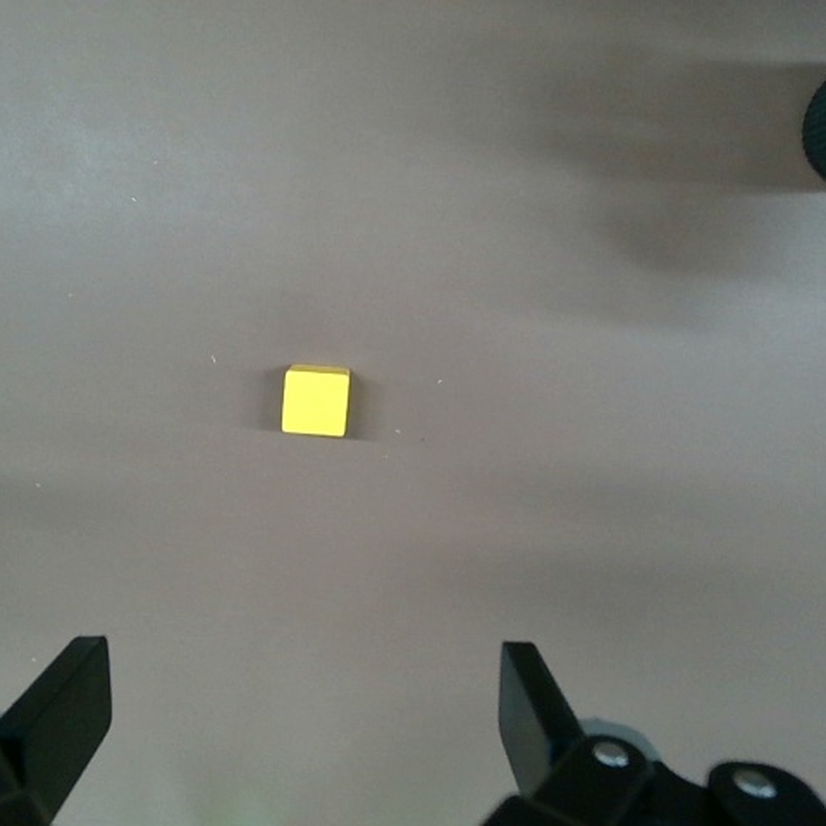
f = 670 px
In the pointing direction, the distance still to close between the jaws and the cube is 36.3 centimetres.
